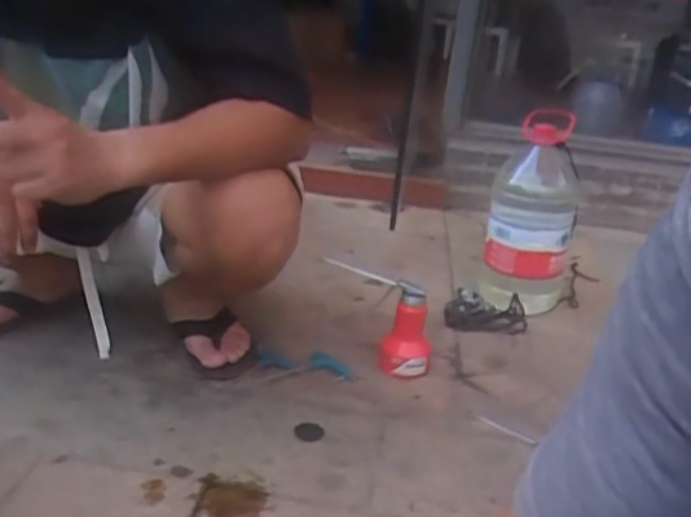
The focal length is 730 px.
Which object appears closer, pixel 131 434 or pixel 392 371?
pixel 131 434

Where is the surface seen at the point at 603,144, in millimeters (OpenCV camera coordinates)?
(635, -282, 1796)

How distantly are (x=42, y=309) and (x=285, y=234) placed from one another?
42.8 cm

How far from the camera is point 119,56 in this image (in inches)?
31.30

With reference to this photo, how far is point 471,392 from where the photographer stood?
1076 mm

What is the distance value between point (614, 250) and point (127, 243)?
3.643ft

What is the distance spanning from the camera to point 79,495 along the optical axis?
78.1 centimetres

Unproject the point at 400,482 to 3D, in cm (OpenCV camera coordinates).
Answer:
(6.5, 26.5, 86.3)

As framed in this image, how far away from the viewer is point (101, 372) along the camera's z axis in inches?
39.42

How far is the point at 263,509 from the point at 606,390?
23.07 inches

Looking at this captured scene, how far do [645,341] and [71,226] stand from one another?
76.7 centimetres

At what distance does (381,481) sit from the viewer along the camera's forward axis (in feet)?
2.85

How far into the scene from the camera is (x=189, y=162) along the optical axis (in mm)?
755

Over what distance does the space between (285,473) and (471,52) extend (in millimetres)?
1518

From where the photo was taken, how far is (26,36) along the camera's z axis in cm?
79.5

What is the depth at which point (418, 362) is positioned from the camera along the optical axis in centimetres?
107.5

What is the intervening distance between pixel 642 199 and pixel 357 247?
793 mm

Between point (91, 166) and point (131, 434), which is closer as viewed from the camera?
point (91, 166)

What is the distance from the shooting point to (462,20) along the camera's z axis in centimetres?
195.3

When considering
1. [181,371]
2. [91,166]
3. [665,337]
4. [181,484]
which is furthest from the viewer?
[181,371]

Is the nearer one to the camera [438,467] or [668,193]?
[438,467]

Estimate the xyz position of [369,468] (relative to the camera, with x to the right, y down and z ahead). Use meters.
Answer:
(0.029, 0.257, 0.891)

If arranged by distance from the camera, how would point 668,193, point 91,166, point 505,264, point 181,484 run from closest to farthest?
point 91,166, point 181,484, point 505,264, point 668,193
